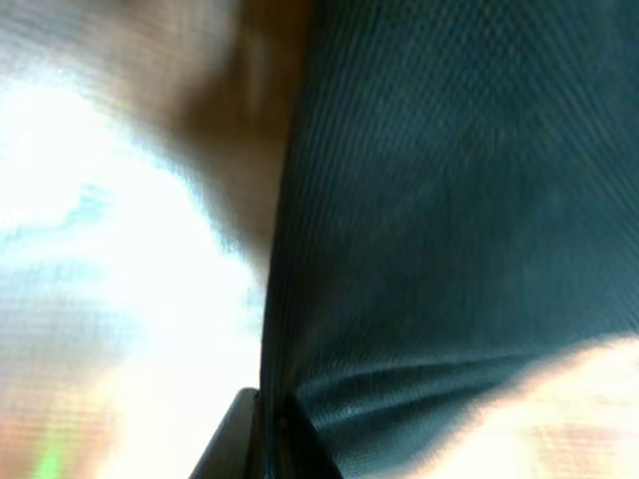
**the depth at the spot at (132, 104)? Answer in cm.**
8.2

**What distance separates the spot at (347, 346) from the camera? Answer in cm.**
13.3

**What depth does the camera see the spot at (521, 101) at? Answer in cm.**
10.2

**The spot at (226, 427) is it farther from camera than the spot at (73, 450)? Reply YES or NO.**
NO

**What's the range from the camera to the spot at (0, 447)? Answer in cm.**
14.0

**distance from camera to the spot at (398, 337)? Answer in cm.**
13.8

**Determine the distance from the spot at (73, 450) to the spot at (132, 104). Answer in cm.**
12.3

